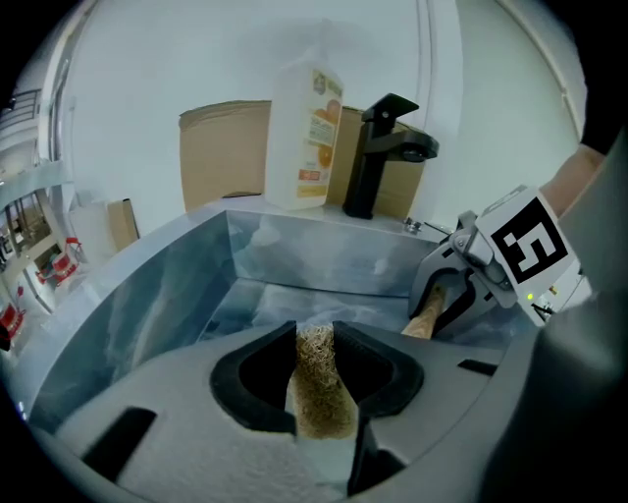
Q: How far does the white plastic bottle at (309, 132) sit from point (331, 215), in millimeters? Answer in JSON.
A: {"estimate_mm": 120}
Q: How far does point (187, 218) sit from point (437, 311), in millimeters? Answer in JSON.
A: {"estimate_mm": 360}
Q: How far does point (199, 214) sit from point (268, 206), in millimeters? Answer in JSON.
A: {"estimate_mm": 98}
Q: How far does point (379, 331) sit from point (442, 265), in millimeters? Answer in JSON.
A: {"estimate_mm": 127}
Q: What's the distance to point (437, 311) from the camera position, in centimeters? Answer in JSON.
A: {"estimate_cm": 16.9}
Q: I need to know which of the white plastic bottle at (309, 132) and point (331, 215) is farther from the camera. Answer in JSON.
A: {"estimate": "point (331, 215)"}
